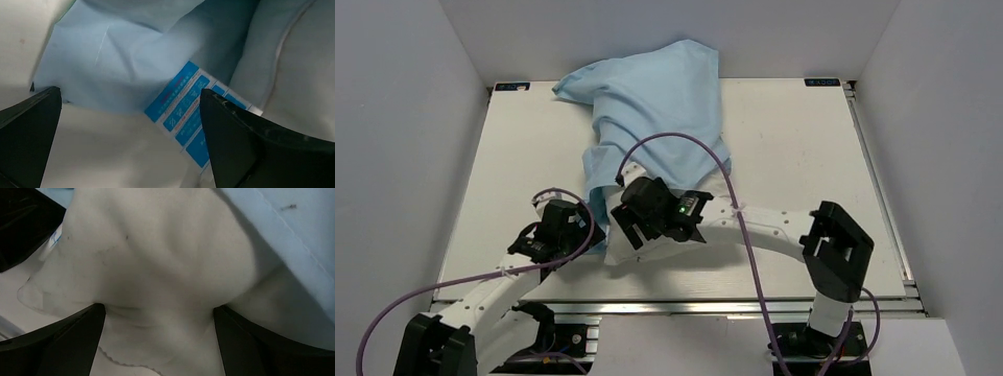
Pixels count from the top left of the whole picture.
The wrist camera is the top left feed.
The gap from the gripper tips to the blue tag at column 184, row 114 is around 4cm.
